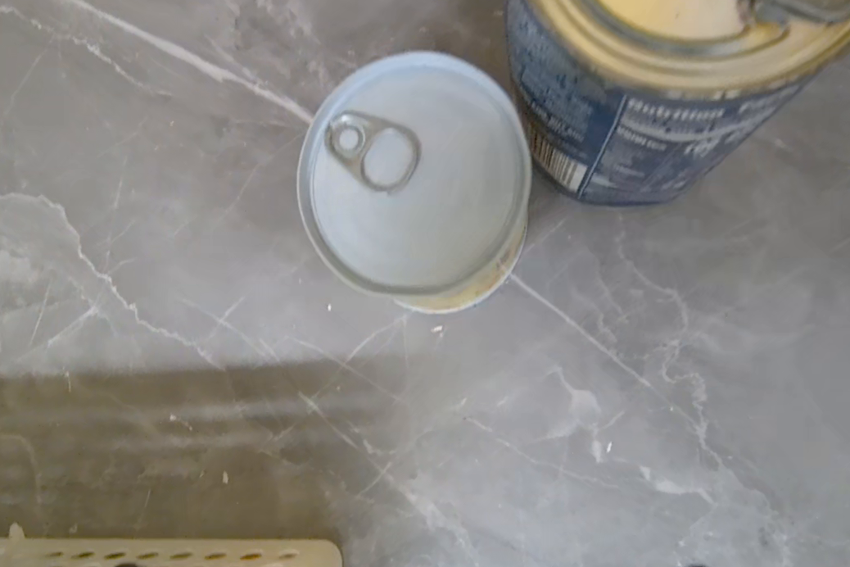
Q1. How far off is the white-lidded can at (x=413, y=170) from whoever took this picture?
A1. I'd say 18.0 centimeters.

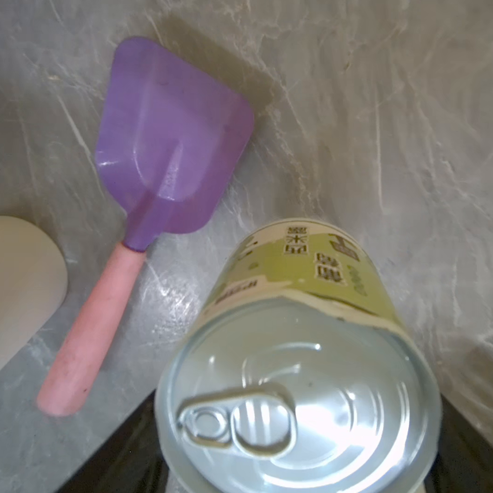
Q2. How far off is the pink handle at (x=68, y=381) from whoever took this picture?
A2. I'd say 17.9 centimeters.

